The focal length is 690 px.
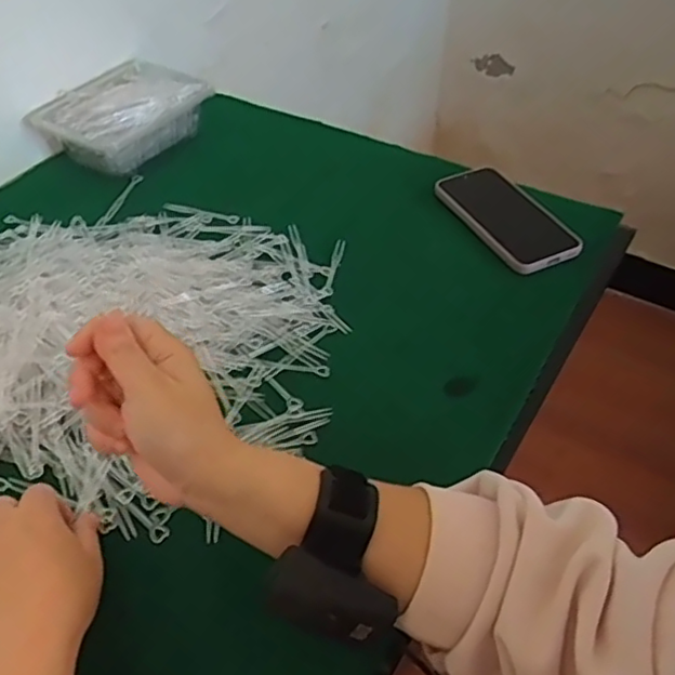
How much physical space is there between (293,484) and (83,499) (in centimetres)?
18.4

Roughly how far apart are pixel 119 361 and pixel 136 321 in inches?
1.08

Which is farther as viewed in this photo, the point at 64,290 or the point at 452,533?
the point at 64,290

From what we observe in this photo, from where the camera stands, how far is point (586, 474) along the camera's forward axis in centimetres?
133.8

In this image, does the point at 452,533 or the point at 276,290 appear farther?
the point at 276,290

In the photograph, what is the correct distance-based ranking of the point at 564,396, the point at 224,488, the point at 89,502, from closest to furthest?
the point at 224,488 → the point at 89,502 → the point at 564,396

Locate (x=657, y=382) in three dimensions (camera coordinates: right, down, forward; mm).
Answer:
(678, 95, 1455)

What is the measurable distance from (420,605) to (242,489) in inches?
4.65

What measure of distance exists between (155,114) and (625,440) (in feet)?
3.620

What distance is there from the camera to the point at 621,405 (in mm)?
1445

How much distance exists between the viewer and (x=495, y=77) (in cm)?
159.6

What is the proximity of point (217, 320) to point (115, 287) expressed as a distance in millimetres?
98

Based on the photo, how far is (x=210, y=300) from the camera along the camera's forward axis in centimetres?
59.2

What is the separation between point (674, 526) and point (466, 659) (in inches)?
42.09

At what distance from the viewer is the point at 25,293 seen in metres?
0.589

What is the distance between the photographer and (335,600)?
13.97 inches

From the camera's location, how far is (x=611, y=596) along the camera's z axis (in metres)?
0.353

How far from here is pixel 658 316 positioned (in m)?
1.603

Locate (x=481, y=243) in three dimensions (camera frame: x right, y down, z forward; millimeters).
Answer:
(140, -91, 665)

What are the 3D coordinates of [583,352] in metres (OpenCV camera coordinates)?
(0.550, 0.033, 1.534)

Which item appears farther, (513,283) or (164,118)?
(164,118)

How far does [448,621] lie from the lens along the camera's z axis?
38.0 centimetres

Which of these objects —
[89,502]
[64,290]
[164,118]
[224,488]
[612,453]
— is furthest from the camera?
[612,453]
